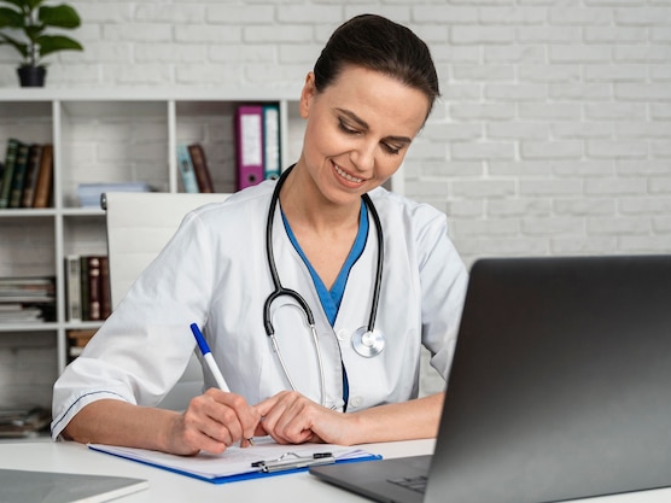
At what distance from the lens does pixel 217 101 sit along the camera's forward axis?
332cm

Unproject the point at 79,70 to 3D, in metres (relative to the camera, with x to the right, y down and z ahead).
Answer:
(-0.97, -0.68, 3.47)

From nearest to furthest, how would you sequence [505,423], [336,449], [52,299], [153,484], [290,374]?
[505,423]
[153,484]
[336,449]
[290,374]
[52,299]

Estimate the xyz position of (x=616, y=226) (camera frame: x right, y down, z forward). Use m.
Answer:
(1.15, -0.10, 3.76)

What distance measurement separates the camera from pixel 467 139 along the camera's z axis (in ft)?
12.1

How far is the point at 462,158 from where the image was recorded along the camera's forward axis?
3677 millimetres

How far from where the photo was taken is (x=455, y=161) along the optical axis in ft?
12.0

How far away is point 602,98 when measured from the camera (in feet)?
12.3

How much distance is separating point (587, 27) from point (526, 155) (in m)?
0.58

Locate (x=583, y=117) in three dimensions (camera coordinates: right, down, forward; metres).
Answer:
(1.01, -0.55, 3.74)

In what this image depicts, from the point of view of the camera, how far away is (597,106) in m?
3.75

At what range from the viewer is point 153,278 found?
145 cm

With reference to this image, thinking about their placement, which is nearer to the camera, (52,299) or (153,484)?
(153,484)

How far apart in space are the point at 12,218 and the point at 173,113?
0.74 meters

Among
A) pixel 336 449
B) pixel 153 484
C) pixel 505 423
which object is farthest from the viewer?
pixel 336 449

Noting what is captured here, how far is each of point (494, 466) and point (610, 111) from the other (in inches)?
128

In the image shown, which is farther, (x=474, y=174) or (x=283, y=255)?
(x=474, y=174)

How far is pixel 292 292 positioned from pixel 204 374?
31cm

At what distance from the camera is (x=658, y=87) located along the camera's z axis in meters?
3.79

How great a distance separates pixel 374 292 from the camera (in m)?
1.50

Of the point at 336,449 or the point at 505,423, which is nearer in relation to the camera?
the point at 505,423

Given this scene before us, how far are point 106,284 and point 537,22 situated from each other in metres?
1.98

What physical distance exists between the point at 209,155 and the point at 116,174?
36 cm
